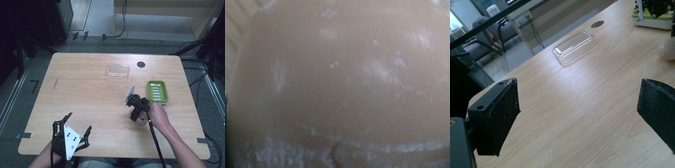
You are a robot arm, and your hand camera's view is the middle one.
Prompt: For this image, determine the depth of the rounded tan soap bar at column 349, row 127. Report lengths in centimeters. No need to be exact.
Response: 7 cm.

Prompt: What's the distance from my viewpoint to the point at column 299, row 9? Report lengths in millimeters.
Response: 70 mm.

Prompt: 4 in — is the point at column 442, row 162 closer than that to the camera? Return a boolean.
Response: True

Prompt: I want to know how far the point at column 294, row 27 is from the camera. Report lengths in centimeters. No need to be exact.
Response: 7 cm.

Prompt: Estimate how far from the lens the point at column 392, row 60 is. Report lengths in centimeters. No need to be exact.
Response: 7 cm.

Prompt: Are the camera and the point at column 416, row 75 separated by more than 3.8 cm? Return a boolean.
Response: True

